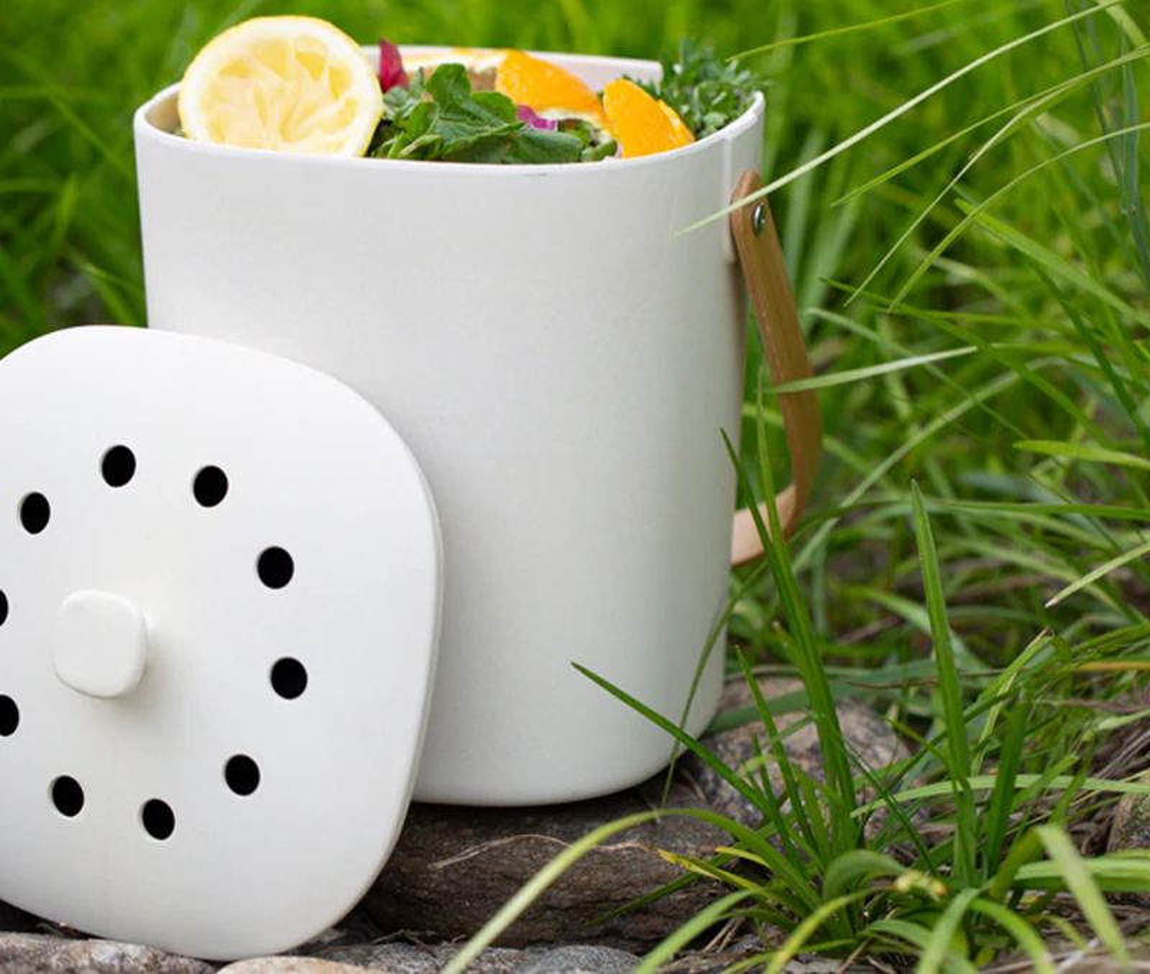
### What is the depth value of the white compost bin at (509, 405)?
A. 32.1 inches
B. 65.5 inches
A

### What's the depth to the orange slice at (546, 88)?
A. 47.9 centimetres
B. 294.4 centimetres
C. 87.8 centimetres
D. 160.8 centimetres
C

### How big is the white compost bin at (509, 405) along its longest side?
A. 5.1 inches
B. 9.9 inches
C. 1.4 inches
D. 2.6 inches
B

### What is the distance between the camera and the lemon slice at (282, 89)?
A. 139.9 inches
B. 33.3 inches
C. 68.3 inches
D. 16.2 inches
B

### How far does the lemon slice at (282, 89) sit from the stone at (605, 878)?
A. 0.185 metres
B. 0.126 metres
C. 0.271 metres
C

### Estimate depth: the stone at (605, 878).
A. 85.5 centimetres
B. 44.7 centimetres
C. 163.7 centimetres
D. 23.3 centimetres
A

